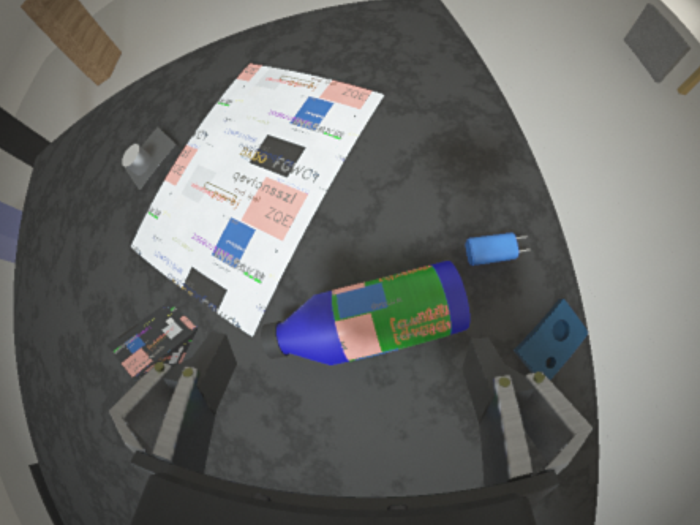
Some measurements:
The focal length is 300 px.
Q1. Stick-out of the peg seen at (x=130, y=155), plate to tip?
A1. approximately 27 millimeters

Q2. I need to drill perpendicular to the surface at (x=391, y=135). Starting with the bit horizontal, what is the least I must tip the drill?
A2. approximately 90 deg

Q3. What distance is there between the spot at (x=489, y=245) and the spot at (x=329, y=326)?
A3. approximately 154 millimeters

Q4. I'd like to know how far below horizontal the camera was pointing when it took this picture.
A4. approximately 77 deg

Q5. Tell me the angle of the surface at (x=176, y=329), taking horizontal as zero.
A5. approximately 48 deg

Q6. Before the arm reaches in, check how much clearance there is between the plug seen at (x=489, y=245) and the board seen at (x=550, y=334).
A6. approximately 59 millimeters

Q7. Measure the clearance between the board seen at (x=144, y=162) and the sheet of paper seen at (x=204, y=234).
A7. approximately 9 millimeters

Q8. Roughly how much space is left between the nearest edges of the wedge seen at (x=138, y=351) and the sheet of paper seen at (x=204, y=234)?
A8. approximately 22 millimeters

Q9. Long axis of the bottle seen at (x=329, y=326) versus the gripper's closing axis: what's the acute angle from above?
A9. approximately 14 deg

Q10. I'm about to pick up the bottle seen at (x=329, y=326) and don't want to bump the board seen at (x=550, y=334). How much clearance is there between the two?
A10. approximately 62 millimeters

